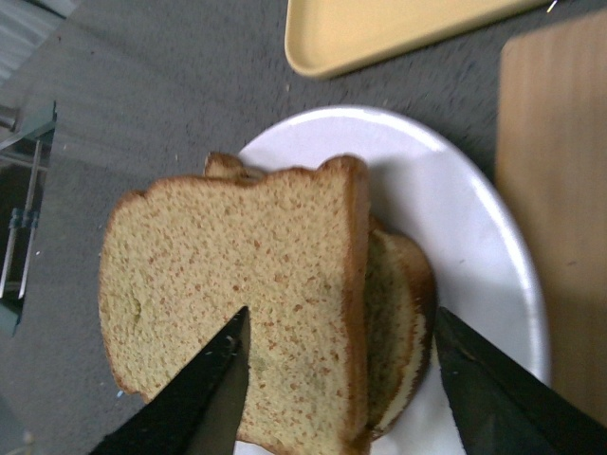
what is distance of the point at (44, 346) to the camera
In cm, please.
48.9 cm
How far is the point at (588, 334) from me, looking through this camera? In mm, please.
109 mm
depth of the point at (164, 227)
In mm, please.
191 mm
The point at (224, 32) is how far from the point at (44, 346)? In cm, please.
45.6 cm
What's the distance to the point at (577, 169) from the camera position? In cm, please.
11.5 cm
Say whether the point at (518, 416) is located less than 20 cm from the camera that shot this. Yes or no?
Yes
